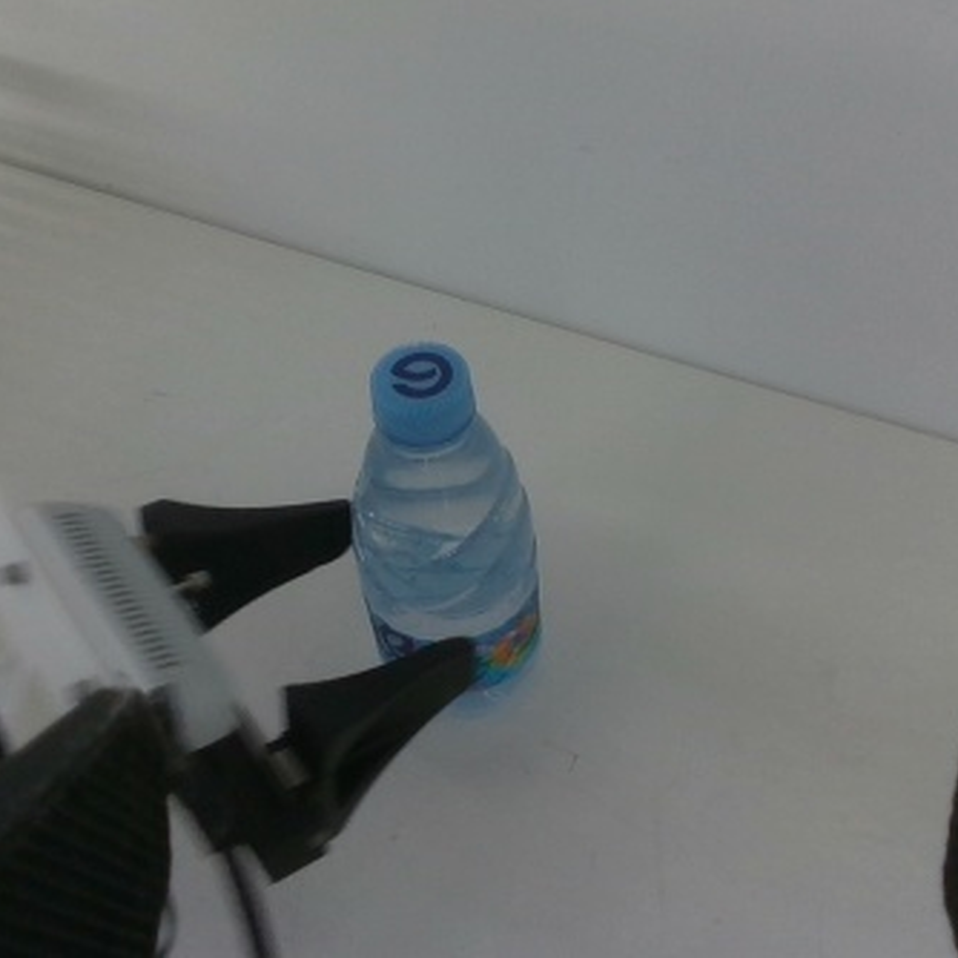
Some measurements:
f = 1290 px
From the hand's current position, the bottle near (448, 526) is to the left.
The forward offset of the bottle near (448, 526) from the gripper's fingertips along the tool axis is 11.0 inches.
